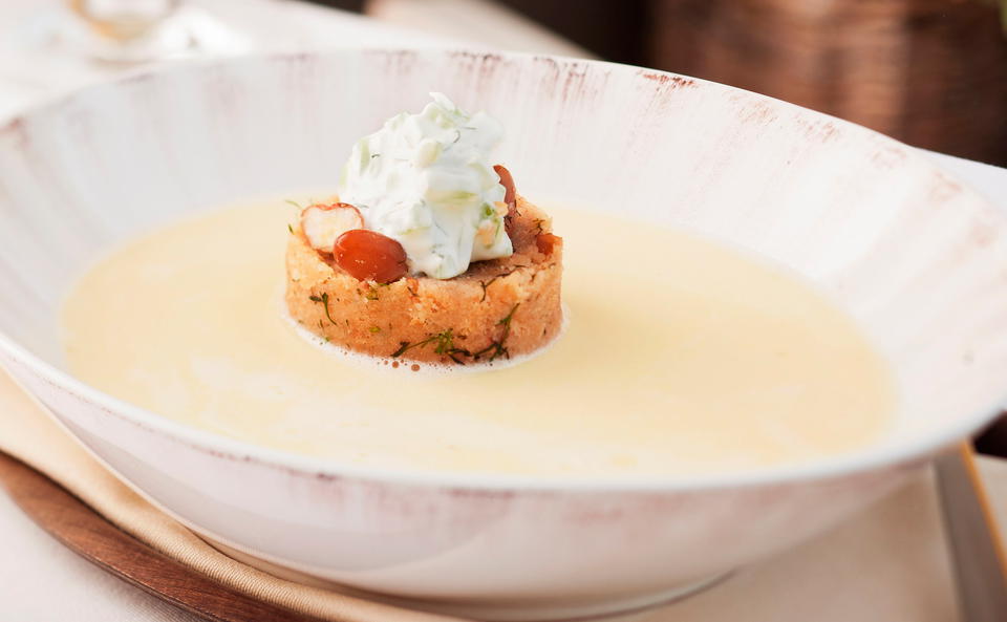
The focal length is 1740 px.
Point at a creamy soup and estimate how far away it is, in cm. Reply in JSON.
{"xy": [555, 409], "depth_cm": 36.2}
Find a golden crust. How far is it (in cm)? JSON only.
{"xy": [435, 303], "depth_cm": 37.4}
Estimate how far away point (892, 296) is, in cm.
38.7
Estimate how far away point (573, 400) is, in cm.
36.6
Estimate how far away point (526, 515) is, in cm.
27.2
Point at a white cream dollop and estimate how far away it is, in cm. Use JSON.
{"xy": [431, 188], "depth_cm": 36.7}
